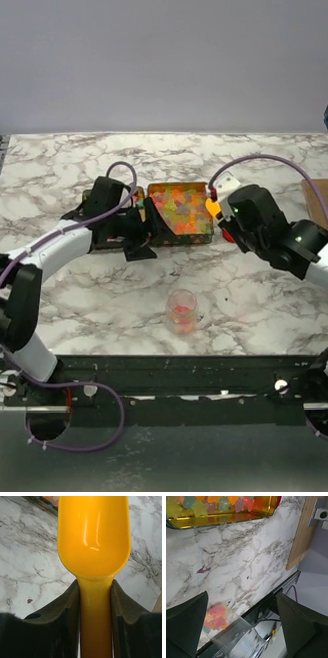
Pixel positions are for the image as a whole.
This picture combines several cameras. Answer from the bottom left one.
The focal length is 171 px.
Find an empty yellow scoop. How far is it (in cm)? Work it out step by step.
Location: (94, 520)
Edge pixels: (60, 559), (127, 559)
Size in the image = 127 - 60 = 67 px
Physical size ~ 5.1 cm
Depth = focal length * physical size / size in the image = 171 * 5.1 / 67 = 13.0 cm
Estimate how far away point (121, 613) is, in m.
0.08
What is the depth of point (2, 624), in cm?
3.5
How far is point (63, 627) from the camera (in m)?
0.07
